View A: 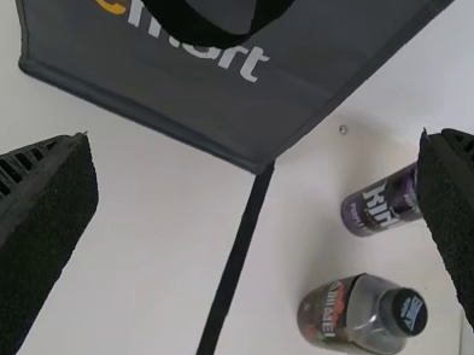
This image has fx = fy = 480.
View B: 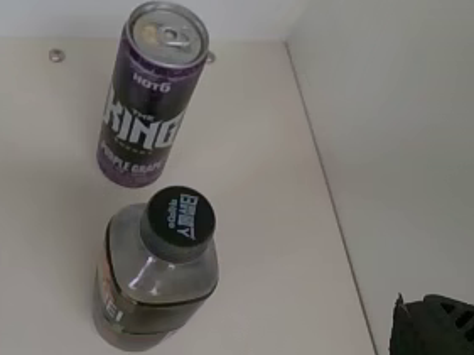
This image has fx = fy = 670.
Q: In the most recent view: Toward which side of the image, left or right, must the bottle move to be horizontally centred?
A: right
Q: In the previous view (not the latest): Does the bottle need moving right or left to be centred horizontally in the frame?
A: left
